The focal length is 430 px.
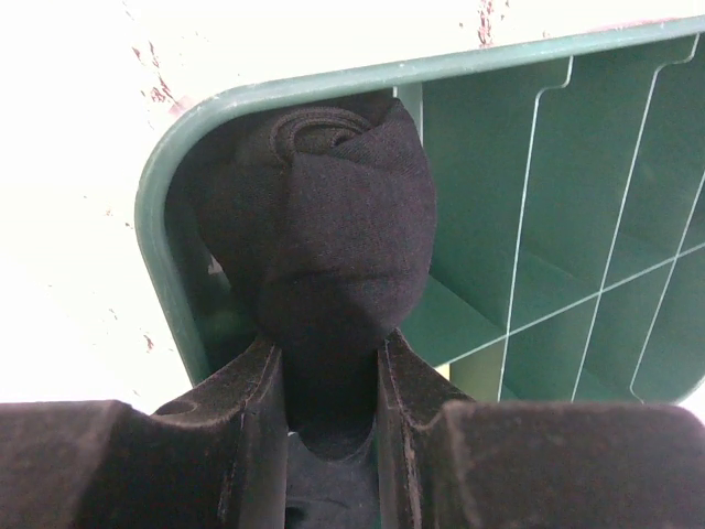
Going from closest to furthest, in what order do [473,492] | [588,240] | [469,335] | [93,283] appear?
1. [473,492]
2. [93,283]
3. [469,335]
4. [588,240]

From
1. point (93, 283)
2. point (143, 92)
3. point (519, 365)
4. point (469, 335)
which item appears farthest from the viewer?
point (519, 365)

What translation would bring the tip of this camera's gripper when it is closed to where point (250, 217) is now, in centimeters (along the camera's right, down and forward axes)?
(-1.9, -3.1, -4.5)

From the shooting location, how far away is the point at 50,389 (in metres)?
0.178

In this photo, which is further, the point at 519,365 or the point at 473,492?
the point at 519,365

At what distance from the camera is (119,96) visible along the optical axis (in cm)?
14.5

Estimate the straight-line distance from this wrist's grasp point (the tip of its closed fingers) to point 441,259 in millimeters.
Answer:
102

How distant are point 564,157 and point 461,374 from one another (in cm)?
12.8

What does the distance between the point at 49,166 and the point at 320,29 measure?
108mm

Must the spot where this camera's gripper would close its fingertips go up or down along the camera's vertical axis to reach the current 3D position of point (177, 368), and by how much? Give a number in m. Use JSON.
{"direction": "down", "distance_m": 0.028}

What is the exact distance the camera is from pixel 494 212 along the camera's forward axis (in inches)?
7.54

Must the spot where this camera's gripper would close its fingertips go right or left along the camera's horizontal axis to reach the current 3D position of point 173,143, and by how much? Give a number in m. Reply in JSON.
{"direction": "left", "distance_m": 0.031}

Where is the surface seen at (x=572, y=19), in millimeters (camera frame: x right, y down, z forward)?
(109, -124, 215)

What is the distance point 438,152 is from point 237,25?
0.106 m

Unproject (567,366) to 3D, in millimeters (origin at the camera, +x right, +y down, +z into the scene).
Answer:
(124, 58, 251)

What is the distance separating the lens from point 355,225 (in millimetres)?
98

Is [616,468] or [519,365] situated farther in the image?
[519,365]

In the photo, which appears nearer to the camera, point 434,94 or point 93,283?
point 93,283

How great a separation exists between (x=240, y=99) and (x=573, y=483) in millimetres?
87

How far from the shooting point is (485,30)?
196 mm

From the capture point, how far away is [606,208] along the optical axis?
21.0 centimetres

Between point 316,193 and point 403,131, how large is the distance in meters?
0.025

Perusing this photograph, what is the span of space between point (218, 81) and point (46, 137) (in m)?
0.059

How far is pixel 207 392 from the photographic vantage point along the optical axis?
80 millimetres

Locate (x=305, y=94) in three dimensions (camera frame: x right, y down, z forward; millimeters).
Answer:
(-11, -37, 93)

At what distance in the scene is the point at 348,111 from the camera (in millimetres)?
102

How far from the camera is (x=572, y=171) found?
0.723ft
